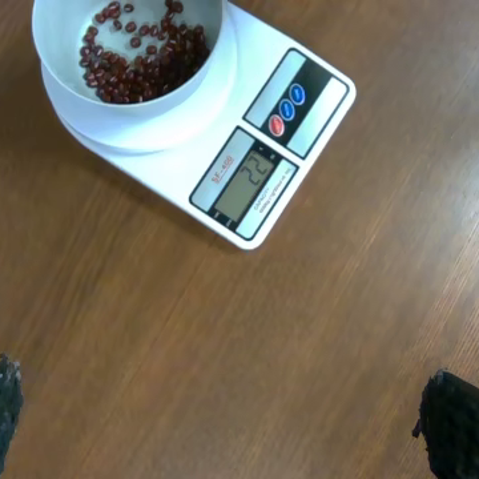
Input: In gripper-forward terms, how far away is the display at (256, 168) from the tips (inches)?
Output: About 9.5 in along the axis.
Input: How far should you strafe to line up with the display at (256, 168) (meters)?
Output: For the display at (256, 168): 0.021 m right.
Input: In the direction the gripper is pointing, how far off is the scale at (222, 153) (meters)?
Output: About 0.244 m.
